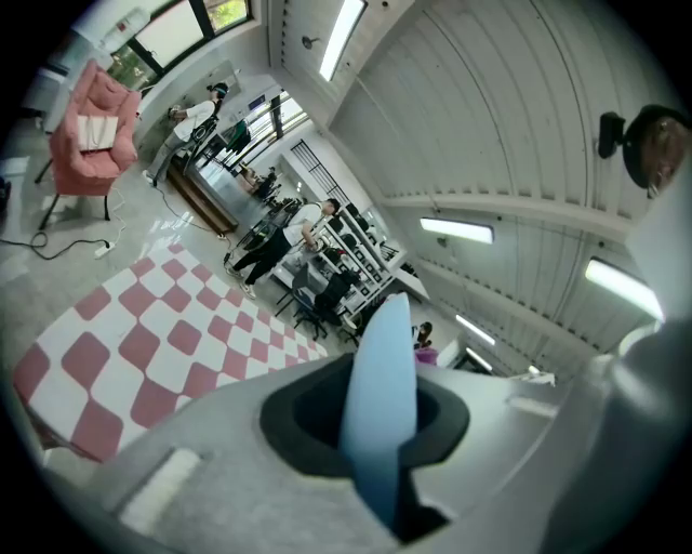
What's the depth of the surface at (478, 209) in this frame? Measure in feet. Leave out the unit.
5.1
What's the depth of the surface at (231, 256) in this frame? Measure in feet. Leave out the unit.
6.7
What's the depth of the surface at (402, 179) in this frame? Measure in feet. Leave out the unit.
8.3
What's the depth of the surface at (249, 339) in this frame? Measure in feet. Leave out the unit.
1.5
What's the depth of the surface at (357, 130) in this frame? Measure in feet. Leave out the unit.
7.5
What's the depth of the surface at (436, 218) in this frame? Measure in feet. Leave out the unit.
7.0
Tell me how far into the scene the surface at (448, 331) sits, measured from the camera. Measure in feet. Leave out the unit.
14.1
